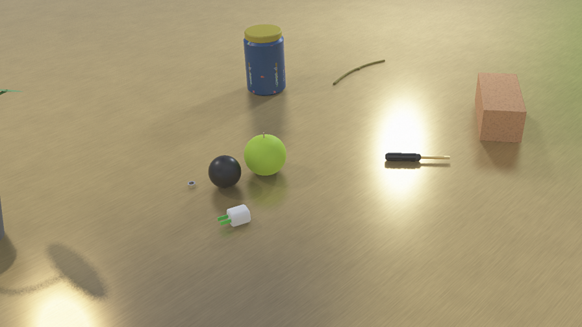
**Question:** Tell me which of the box at pixel column 499, row 108 and the charger at pixel column 236, row 216 sits nearer to the lens. Tell me briefly.
**Answer:** Going with the charger.

**Question:** From this vantage point, how far off is the screwdriver at pixel column 410, row 157? Answer in centimeters. Tell me briefly.
**Answer:** That's 113.1 centimetres.

**Question:** distance camera pixel column 478, row 85
Answer in centimeters. Tell me briefly.
**Answer:** Roughly 128.2 centimetres.

**Question:** Measure how far pixel column 234, row 171 and the box at pixel column 499, row 108 are from each other. Answer in centimeters. Tell me briefly.
**Answer:** approx 50.3 centimetres

**Question:** How far off is pixel column 189, row 210 from whoever took this picture? Answer in centimeters. Tell me briefly.
**Answer:** It's 103.6 centimetres away.

**Question:** Could you estimate how far pixel column 502, row 138 is from the camera? Answer in centimeters. Tell me briefly.
**Answer:** Estimated at 118.2 centimetres.

